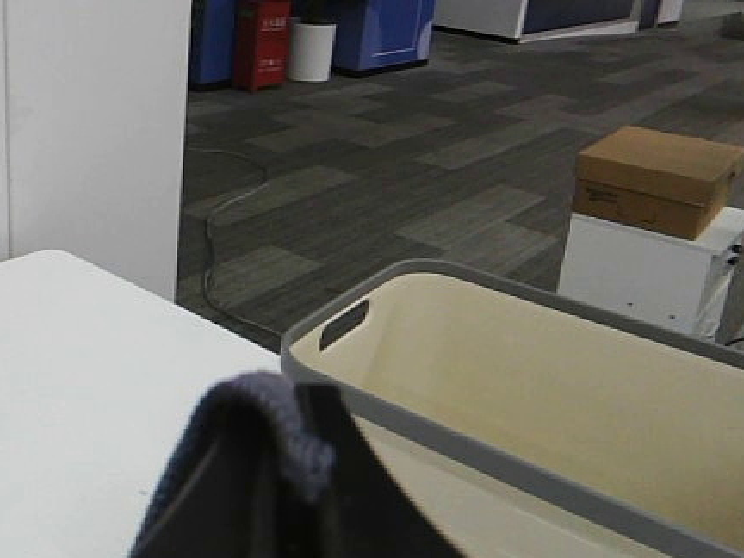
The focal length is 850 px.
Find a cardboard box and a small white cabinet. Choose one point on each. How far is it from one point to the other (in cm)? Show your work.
Cardboard box: pixel (660, 176), depth: about 195.2 cm
Small white cabinet: pixel (646, 271), depth: about 203.2 cm
Difference across the image: about 22.1 cm
Depth difference = 203.2 - 195.2 = 8.0 cm
Distance = sqrt(difference across the image^2 + depth difference^2) = sqrt(22.1^2 + 8.0^2) = 23.5 cm
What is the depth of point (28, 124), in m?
1.224
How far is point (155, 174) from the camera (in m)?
1.493
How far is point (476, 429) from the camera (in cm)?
78.3
